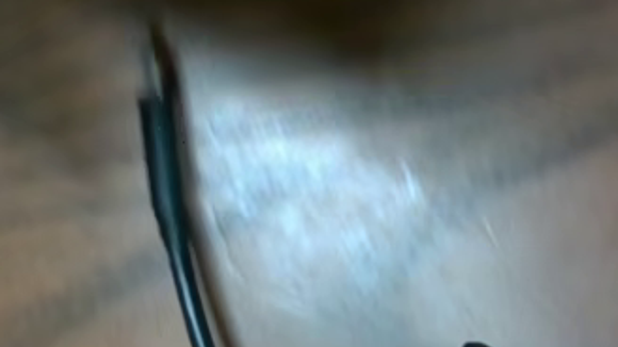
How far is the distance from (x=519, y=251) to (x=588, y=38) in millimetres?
44

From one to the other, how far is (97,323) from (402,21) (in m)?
0.09

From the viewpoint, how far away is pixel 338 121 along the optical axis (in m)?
0.12

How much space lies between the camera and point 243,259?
0.13 m

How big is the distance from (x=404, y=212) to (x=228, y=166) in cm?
3.6

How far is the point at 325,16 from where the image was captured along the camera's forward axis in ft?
0.36

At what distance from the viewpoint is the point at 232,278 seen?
0.13 m

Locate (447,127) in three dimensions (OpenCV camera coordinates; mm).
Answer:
(25, -8, 119)

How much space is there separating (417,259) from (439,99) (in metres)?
0.04

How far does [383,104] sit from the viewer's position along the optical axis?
116 mm

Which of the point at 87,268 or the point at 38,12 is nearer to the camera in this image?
the point at 38,12

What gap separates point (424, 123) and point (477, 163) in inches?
0.53

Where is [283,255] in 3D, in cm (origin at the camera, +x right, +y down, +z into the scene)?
(-0.6, 1.8, 13.1)

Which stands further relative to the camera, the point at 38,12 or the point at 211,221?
the point at 211,221

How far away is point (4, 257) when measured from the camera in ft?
0.42

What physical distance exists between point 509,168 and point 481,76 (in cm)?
2.0

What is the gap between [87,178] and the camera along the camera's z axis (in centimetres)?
12.0

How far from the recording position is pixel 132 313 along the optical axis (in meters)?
0.14

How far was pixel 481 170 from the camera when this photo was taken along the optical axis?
124 mm

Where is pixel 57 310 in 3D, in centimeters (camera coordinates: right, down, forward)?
(-5.9, 3.2, 13.6)
